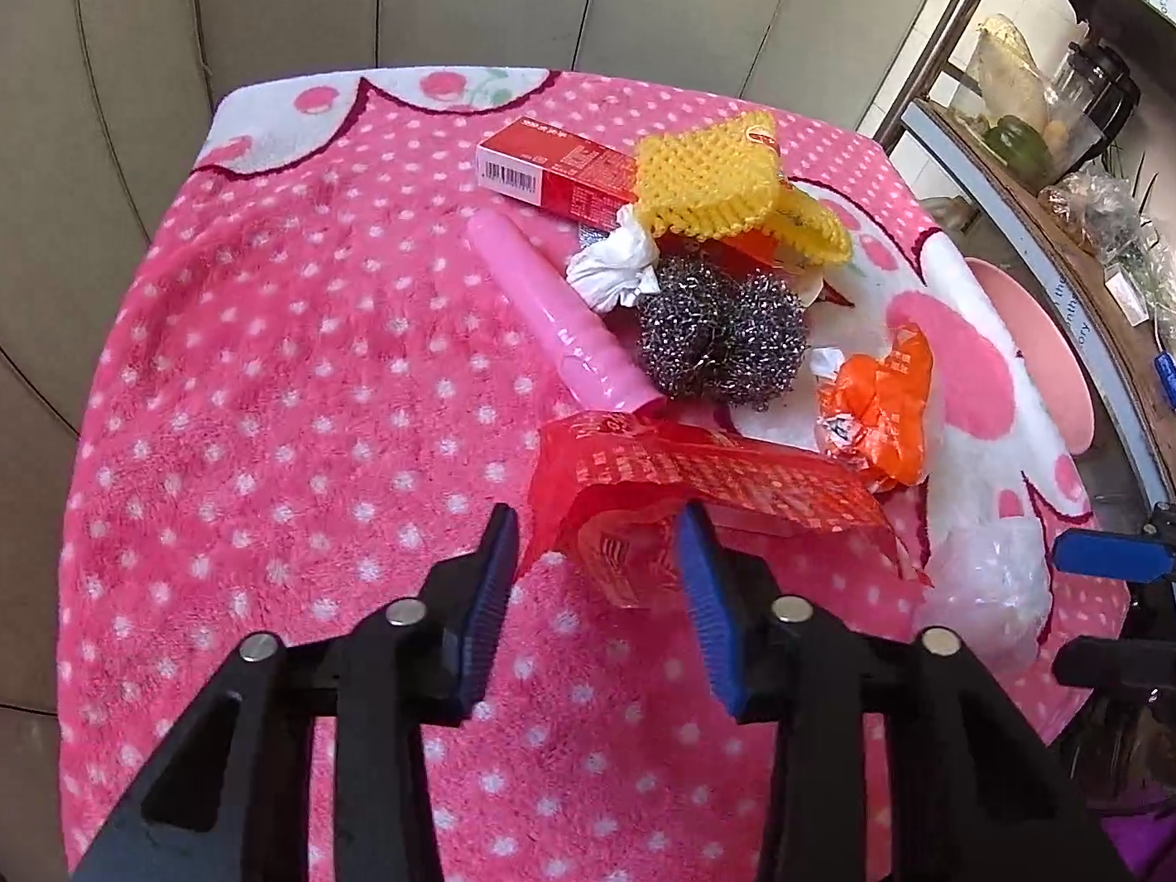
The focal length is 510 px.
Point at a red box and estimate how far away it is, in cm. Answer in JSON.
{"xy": [555, 166], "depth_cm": 20.0}
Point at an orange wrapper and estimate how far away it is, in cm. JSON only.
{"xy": [886, 406], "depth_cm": 14.6}
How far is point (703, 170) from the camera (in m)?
0.183
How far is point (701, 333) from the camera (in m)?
0.157
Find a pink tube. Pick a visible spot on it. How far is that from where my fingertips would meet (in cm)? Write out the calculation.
Where the fingertips would meet: at (599, 522), depth ~ 13.1 cm
Pink tube: at (555, 323), depth ~ 17.1 cm
Forward = object depth - fingertip depth = 17.1 - 13.1 = 4.0 cm
Right of the fingertips ~ -1.5 cm
Down from the fingertips ~ -5.7 cm
Straight-line distance = sqrt(forward**2 + right**2 + down**2) = sqrt(4.0**2 + (-1.5)**2 + (-5.7)**2) = 7.1 cm
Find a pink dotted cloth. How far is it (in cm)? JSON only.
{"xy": [299, 406], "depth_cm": 15.1}
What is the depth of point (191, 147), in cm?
66.8
